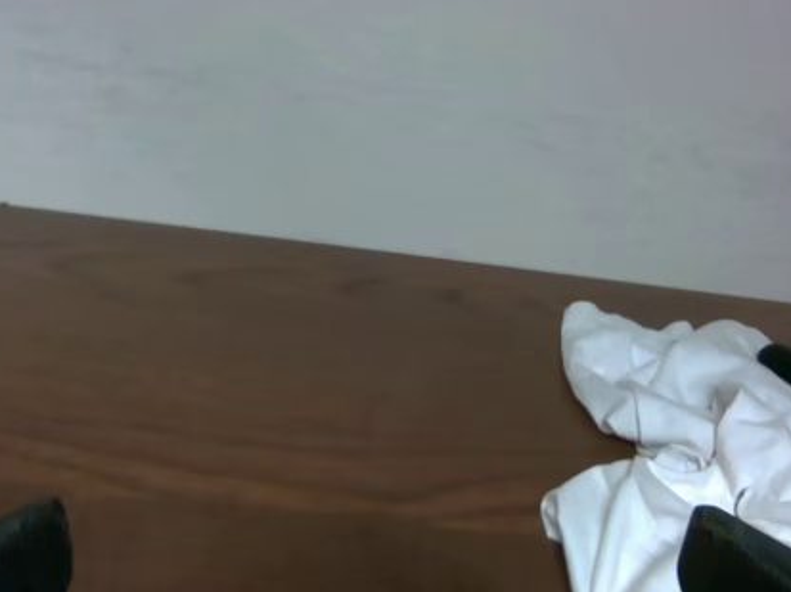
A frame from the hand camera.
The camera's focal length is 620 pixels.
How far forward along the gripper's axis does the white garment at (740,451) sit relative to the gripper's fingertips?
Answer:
roughly 21.9 cm
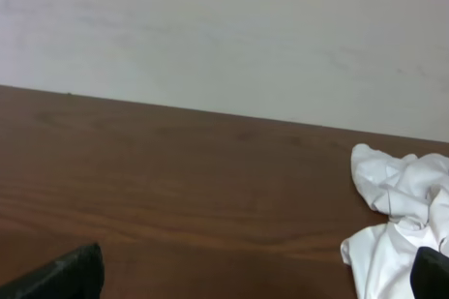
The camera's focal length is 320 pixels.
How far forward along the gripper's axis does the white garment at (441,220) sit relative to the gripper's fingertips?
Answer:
roughly 21.8 cm
